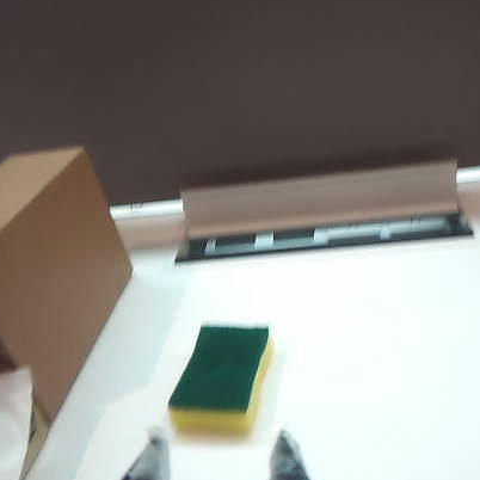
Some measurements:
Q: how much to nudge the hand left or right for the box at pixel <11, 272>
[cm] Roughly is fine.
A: 22cm left
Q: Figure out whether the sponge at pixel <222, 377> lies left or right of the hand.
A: left
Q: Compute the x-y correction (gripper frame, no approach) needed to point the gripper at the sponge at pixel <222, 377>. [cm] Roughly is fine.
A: 4cm left / 28cm down
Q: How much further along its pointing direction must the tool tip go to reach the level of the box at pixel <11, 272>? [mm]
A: around 303mm
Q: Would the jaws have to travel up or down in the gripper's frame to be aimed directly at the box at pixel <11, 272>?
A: down
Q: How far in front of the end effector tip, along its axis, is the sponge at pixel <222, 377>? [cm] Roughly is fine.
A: around 27cm
